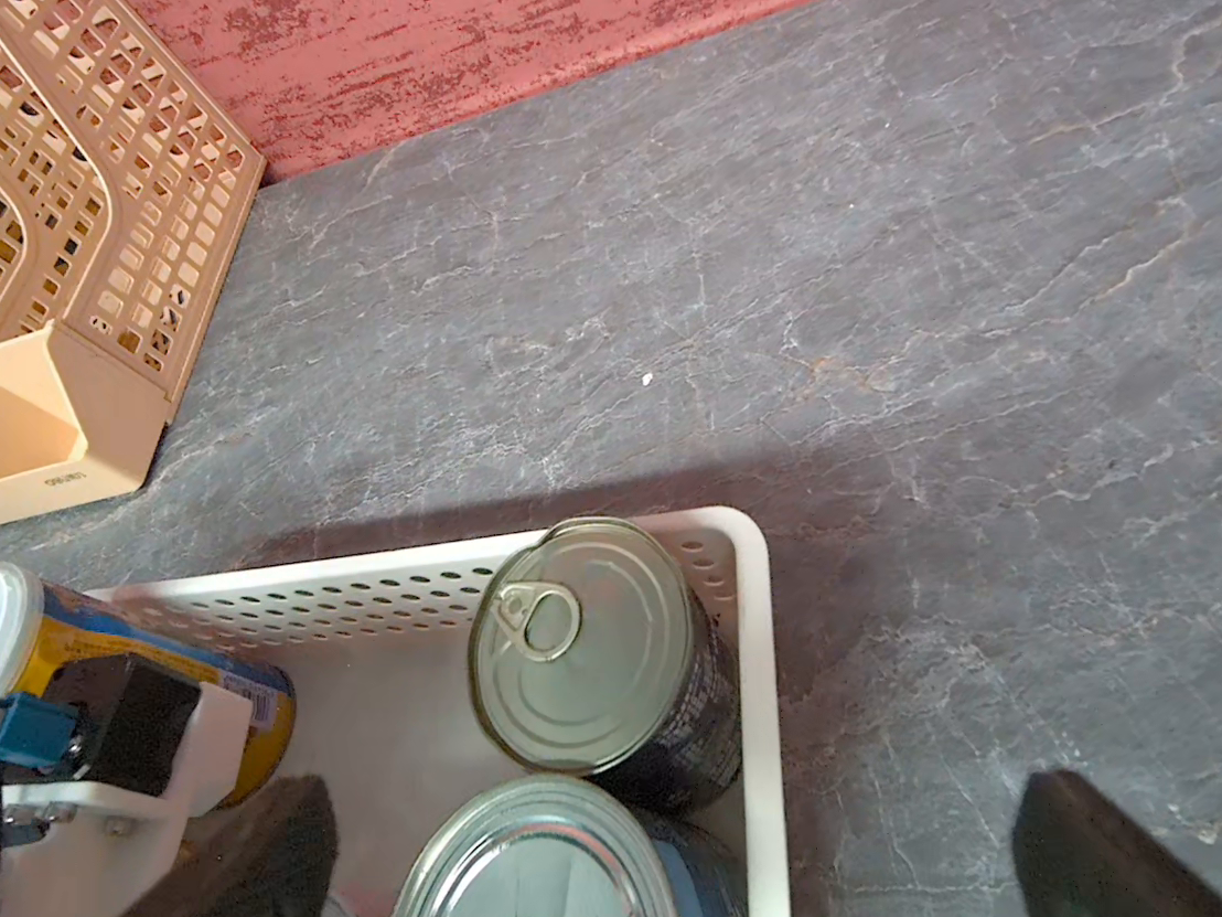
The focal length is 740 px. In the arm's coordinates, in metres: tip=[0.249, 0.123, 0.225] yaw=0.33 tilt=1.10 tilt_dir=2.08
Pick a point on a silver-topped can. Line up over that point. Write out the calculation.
Silver-topped can: pixel (604, 689)
Spot straight below the gripper: (872, 907)
Offset right in the image ≈ -0.058 m
Offset up in the image ≈ 0.047 m
Image right, in the arm's axes = (cos(yaw), sin(yaw)) = (cos(0.33), sin(0.33)) = (0.946, 0.324)
Image up, in the arm's axes = (-sin(yaw), cos(yaw)) = (-0.324, 0.946)
Move = offset right × image right + offset up × image up = -0.058 × (0.946, 0.324) + 0.047 × (-0.324, 0.946) = (-0.070, 0.026) m
Goal = tip + move = (0.249, 0.123) + (-0.070, 0.026) = (0.179, 0.149) m
Length of the move = √((-0.070)² + 0.026²) = 0.075 m
Lined up to begin with (within 0.02 m)? 0.075 ≥ 0.02, so no
